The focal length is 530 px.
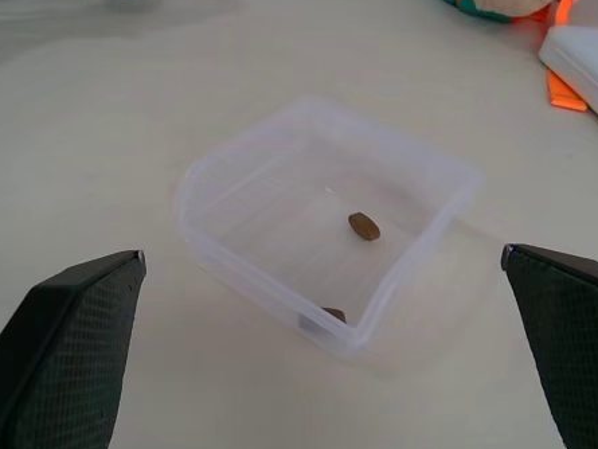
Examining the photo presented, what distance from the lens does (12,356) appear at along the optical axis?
62 millimetres

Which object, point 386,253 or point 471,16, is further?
point 471,16

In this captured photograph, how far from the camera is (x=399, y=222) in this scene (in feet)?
0.967

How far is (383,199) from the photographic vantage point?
308 millimetres

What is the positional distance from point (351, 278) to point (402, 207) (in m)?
0.067

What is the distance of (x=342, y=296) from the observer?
0.248 m

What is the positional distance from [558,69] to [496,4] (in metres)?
0.085

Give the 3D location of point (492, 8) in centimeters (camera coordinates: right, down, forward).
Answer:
(18.2, -20.3, 50.1)

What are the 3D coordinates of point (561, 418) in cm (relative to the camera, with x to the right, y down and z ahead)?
(4.1, 3.0, 8.4)

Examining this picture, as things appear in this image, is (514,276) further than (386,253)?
No

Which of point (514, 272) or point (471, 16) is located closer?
point (514, 272)

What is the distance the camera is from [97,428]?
0.077m

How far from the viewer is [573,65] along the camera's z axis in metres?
0.453

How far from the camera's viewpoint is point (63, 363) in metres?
0.066

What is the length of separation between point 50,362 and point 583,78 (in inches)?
18.87

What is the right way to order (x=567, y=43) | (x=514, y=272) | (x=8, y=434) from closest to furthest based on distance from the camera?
(x=8, y=434) < (x=514, y=272) < (x=567, y=43)

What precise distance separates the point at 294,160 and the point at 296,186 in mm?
24

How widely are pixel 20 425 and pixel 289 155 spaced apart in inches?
11.07

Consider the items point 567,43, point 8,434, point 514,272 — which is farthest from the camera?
point 567,43

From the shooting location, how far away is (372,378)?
0.214 metres

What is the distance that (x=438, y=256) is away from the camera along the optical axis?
0.280m

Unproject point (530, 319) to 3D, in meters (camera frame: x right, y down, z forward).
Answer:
(0.041, 0.017, 0.095)
